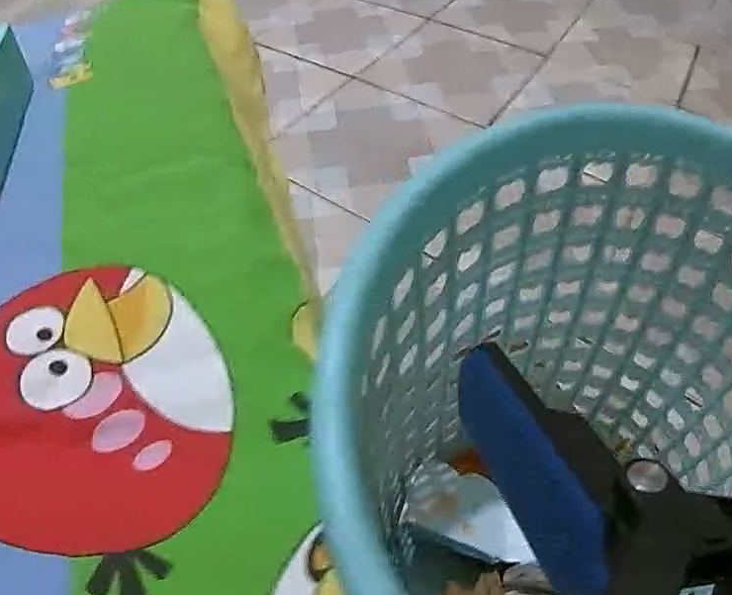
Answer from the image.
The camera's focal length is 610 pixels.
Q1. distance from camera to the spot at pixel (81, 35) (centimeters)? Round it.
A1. 34 cm.

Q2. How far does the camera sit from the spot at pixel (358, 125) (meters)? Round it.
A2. 1.05 m.

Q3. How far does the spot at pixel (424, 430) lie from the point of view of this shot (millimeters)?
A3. 336 mm.

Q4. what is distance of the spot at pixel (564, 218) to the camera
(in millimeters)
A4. 276 mm.

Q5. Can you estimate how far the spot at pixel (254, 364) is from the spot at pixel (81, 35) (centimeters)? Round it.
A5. 28 cm.

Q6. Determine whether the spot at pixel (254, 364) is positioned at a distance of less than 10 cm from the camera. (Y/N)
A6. N.

